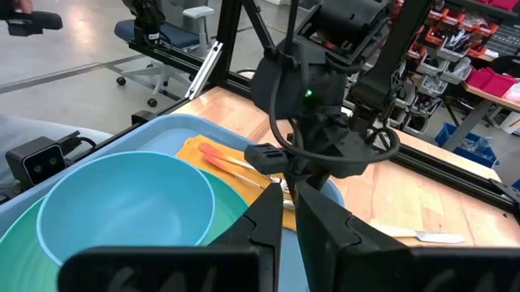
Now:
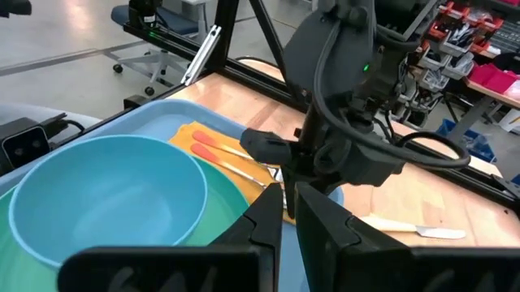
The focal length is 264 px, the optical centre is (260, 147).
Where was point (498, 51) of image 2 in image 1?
[496, 54]
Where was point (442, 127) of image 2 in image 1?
[443, 131]
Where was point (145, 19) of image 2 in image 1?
[150, 36]
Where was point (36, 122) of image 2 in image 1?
[53, 141]
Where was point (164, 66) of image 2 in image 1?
[166, 78]
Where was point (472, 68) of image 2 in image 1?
[470, 73]
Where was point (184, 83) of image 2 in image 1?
[188, 97]
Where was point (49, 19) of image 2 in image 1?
[55, 35]
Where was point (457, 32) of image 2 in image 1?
[453, 37]
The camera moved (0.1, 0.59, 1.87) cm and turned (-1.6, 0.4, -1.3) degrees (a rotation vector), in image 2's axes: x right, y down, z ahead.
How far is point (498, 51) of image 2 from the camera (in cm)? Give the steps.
Match in image 1: (496, 54)
Lens distortion: small
Corrected for the turn = (496, 54) rotated by (1.6, -0.4, 1.3) degrees = (497, 52)
Parallax in x = 497 − 498 = -1 px, too small to triangulate
Depth ≈ 317.4 cm
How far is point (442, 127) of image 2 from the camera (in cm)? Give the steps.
Match in image 1: (443, 131)
Lens distortion: small
Corrected for the turn = (443, 131) rotated by (1.6, -0.4, 1.3) degrees = (441, 128)
Parallax in x = 441 − 442 = -1 px, too small to triangulate
Depth ≈ 273.9 cm
